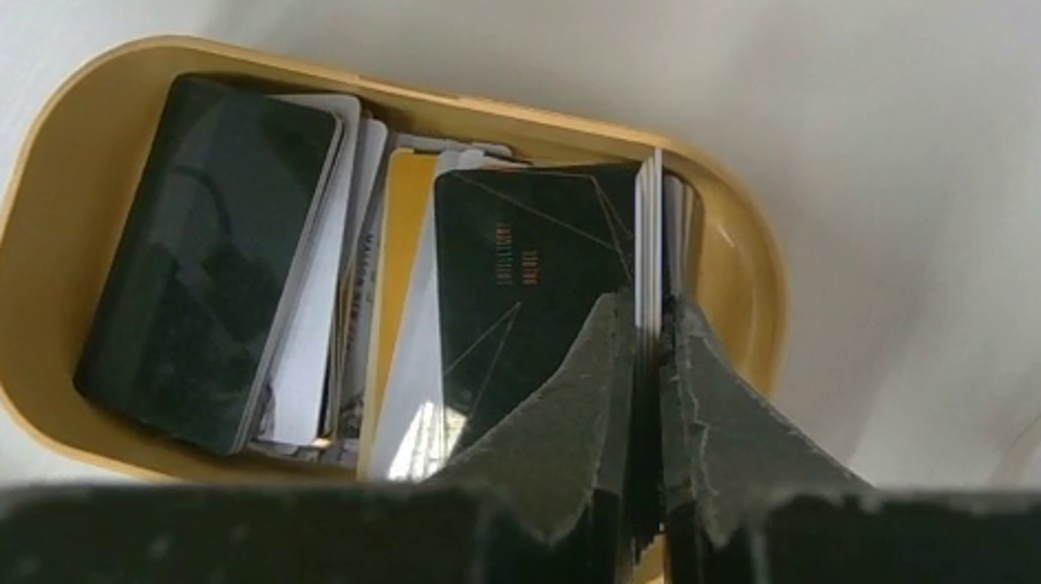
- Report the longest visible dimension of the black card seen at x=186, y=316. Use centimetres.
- About 8.6cm.
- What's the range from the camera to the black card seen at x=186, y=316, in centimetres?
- Somewhere near 23.3cm.
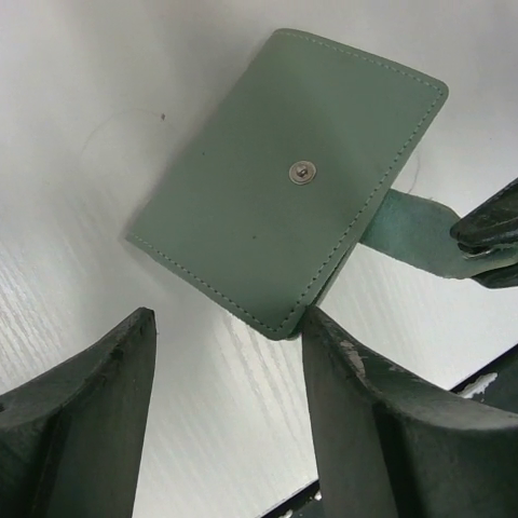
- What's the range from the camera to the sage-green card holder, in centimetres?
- Somewhere near 16.1cm.
